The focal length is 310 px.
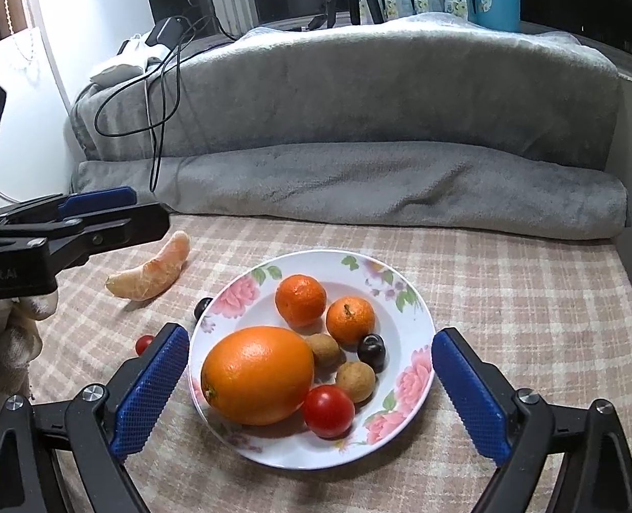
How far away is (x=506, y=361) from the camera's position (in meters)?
0.200

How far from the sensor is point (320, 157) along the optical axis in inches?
13.19

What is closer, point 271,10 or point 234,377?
point 234,377

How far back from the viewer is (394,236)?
320mm

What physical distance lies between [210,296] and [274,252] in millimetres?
82

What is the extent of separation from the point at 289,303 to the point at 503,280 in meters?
0.197

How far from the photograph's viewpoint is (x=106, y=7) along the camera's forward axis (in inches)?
15.20

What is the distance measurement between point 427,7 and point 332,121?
16.88 inches

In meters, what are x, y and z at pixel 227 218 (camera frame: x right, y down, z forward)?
(-0.113, -0.049, 0.390)

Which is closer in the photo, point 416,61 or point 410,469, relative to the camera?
point 410,469

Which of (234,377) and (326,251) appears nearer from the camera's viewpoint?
(234,377)

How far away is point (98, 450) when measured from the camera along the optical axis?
47 millimetres

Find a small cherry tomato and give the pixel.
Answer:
[145, 344]

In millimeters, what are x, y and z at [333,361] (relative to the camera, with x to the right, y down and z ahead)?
(13, 75, 215)

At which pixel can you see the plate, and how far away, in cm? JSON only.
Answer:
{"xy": [407, 307], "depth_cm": 22.3}

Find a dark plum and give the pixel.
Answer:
[202, 307]

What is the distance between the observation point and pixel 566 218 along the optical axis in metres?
0.249

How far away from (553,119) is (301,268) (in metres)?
0.306

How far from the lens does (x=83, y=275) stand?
353 mm

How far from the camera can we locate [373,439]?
0.517ft
